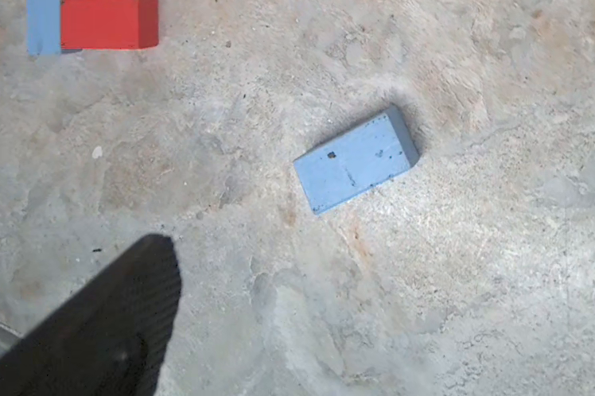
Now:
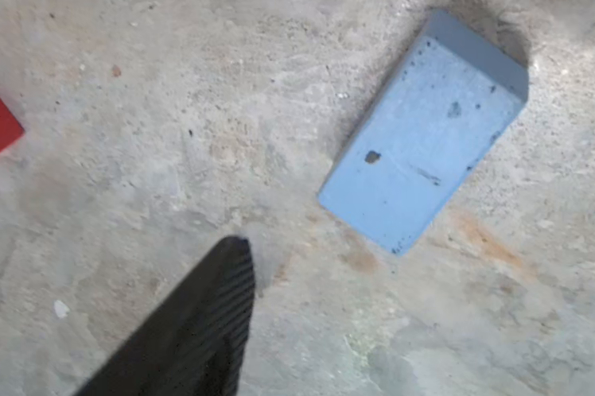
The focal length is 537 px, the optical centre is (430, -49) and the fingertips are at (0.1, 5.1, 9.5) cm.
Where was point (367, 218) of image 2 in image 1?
[312, 185]
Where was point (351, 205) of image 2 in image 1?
[307, 174]
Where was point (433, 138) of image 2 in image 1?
[363, 161]
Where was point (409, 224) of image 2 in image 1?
[328, 200]
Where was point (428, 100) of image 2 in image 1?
[371, 141]
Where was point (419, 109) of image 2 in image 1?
[364, 143]
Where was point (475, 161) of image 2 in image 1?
[375, 184]
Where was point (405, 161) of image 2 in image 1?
[344, 165]
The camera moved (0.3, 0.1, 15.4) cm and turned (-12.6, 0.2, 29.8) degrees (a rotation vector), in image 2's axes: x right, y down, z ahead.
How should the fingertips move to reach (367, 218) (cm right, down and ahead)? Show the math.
Same point in image 1: (312, 185)
Lens distortion: small
Without the rotation = (312, 185) rotated by (12.6, -0.2, -29.8) degrees = (412, 85)
Parallax in y = 85 - 218 = -133 px
Pixels from centre = 85 - (-49) = 134 px
Depth = (focal length * move down - pixels from centre * move ahead) / parallax = (537 * 0.1 - 134 * 15.4) / (-133) = (53.7 - 2063.6) / (-133) = -2009.9 / (-133) = 15.1 cm
Right of the camera ≈ -1.7 cm
Down from the camera ≈ 7.0 cm
Offset = (right, down, depth) - fingertips = (-1.7, 7.0, 15.1) - (0.1, 5.1, 9.5) = (-1.8, 1.9, 5.6) cm
Between the fingers? no
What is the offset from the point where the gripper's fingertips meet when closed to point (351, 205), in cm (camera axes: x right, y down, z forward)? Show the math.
Same point in image 1: (307, 174)
Lens distortion: small
Without the rotation = (307, 174) rotated by (12.6, -0.2, -29.8) degrees = (403, 79)
Parallax in y = 79 - 205 = -126 px
Pixels from centre = 79 - (-49) = 128 px
Depth = (focal length * move down - pixels from centre * move ahead) / parallax = (537 * 0.1 - 128 * 15.4) / (-126) = (53.7 - 1971.2) / (-126) = -1917.5 / (-126) = 15.2 cm
Right of the camera ≈ -2.2 cm
Down from the camera ≈ 6.7 cm
Offset = (right, down, depth) - fingertips = (-2.2, 6.7, 15.2) - (0.1, 5.1, 9.5) = (-2.3, 1.6, 5.7) cm
Between the fingers? no
